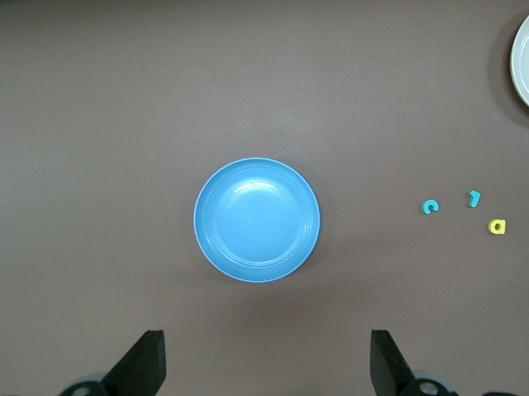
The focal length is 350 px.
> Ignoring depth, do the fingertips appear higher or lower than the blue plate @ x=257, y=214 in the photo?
Lower
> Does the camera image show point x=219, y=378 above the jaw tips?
No
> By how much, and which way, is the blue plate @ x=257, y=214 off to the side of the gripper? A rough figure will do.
Left by 2in
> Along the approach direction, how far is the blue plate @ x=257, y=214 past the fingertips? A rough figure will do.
16in
